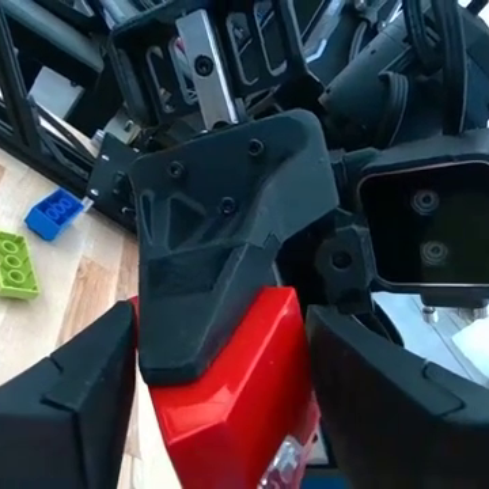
Question: Judging by the photo, are the gripper fingertips left of the green brick located at (15, 284) or right of it?
Answer: Right.

Question: Robot gripper question: is the blue brick located at (52, 215) within 50 cm of the fingertips in a straight line? Write 1 for yes and 0 for no.
Answer: 1

Question: i'm wondering: would 33 cm forward leave the fingertips short of the green brick located at (15, 284)? Write 1 for yes and 0 for no.
Answer: 0

